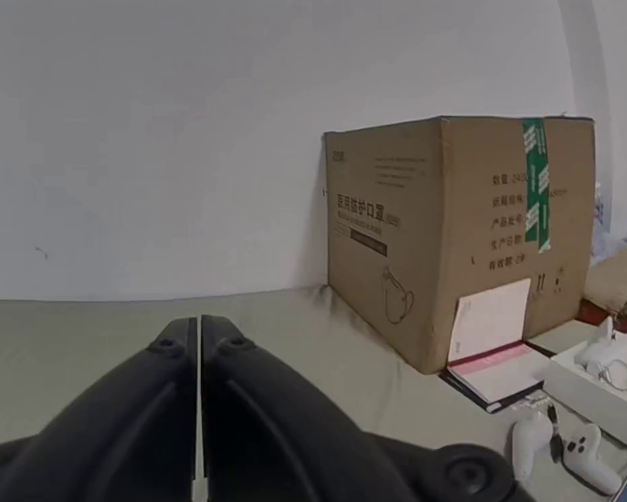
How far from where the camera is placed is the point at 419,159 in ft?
2.387

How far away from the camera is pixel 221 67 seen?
1040mm

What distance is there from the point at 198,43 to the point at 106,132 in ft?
1.318

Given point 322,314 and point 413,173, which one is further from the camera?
point 322,314

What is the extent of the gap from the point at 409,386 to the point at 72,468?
742 mm

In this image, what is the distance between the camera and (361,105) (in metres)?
1.221

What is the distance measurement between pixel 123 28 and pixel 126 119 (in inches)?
11.66

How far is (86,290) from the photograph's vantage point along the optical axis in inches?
41.66

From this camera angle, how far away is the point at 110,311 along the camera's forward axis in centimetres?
99.8

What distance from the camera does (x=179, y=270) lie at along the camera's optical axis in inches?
45.04

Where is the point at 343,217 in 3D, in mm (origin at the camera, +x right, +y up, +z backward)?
(90, 97, -1133)

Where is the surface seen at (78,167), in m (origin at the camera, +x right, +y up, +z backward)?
(-0.695, 0.233, -0.963)

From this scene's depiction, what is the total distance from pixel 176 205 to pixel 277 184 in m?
0.324

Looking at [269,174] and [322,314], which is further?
[269,174]

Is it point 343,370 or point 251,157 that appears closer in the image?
point 343,370

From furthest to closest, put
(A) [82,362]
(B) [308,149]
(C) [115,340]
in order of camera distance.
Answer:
(B) [308,149] → (C) [115,340] → (A) [82,362]

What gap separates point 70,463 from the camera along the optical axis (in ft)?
0.164

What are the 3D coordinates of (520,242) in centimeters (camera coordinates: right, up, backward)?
(44.4, -0.4, -75.9)

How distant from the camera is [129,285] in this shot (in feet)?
3.611

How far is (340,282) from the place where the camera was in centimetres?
120.1

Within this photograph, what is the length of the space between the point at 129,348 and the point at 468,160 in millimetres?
817

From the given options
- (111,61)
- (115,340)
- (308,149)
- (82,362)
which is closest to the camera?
(82,362)

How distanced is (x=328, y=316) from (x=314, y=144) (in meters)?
0.535
